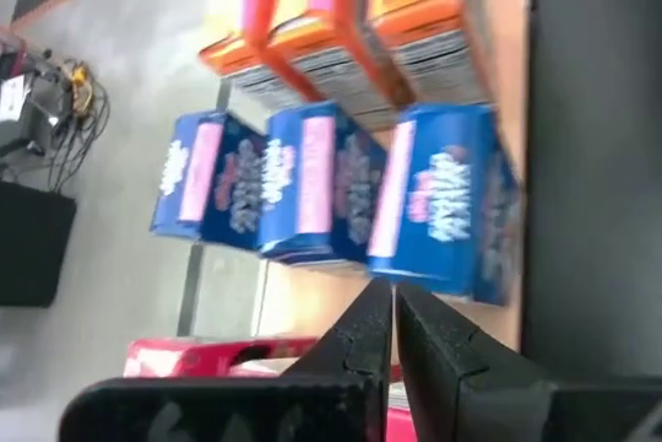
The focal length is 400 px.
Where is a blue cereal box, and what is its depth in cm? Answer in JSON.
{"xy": [207, 210], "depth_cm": 21.2}
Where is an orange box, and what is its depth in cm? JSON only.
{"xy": [326, 42], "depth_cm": 21.0}
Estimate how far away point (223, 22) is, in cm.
23.0
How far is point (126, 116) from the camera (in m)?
2.148
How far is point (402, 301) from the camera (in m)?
0.090
